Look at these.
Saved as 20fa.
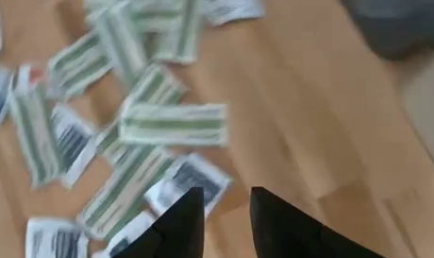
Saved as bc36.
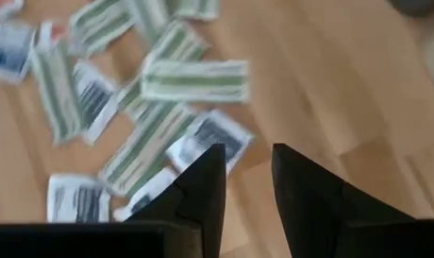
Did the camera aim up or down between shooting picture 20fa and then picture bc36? down
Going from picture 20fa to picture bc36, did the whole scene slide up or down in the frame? up
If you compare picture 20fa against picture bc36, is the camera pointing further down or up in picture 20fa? up
